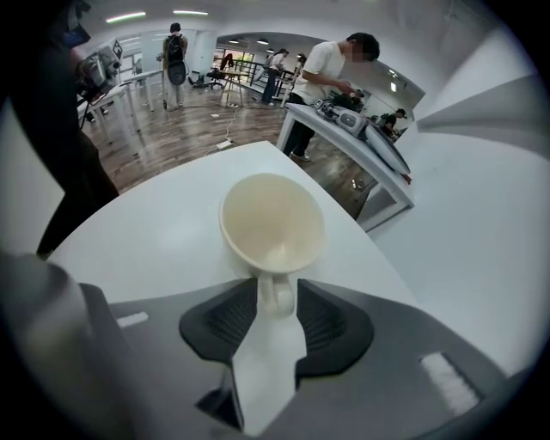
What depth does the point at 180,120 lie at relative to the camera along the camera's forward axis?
1.431m

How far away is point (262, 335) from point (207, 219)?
0.166m

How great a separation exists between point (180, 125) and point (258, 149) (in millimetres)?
2081

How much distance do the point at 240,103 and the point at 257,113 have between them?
584 mm

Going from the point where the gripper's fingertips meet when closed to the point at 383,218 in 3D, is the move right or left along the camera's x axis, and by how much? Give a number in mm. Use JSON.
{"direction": "right", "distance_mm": 681}

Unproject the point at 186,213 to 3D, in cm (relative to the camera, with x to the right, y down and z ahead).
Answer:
(-13.4, -0.5, 16.5)

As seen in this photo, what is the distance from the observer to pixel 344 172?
1871mm

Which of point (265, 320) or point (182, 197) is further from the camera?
point (182, 197)

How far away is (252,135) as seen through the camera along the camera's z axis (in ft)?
5.377

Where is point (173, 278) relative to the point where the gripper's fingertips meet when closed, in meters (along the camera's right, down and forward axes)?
(-0.118, 0.020, 0.014)

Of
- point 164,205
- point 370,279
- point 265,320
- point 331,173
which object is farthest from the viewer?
point 331,173

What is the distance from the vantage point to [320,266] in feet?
0.598

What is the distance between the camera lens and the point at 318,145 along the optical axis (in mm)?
2085

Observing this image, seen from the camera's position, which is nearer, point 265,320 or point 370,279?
point 265,320

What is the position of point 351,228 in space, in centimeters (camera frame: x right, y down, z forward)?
(15.0, 2.3, 24.2)

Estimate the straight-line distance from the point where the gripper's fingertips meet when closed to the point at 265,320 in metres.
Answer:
0.073

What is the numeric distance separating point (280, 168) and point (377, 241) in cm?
70.1

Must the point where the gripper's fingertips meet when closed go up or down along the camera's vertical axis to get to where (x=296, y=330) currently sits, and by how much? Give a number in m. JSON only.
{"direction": "down", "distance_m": 0.088}

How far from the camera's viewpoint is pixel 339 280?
17.8 centimetres

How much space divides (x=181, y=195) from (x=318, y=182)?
154.3 cm

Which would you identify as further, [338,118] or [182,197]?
[338,118]

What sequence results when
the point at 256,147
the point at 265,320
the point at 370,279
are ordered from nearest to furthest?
the point at 265,320 < the point at 370,279 < the point at 256,147

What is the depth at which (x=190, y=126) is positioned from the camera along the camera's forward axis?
140.0cm

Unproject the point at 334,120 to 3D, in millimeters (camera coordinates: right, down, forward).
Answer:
(376, -639, 703)

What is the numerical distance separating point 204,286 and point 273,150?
1.007 ft

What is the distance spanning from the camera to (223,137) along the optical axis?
1.436m

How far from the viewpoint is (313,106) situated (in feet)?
2.733
